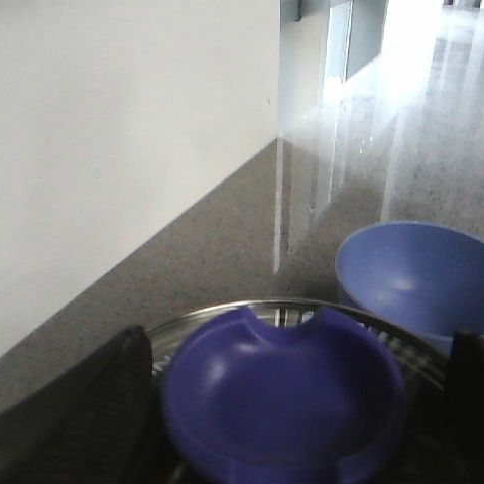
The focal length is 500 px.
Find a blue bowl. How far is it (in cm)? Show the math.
Position in the image: (298, 403)
Endpoints: (162, 395), (405, 395)
Span in pixels = 405 − 162 = 243 px
Real span ≈ 5.8 cm
Distance from the camera = focal length × real span / span in pixels = 500 × 5.8 / 243 = 11.9 cm
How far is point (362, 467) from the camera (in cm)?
10.7
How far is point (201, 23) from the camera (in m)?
0.512
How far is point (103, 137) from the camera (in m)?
0.419
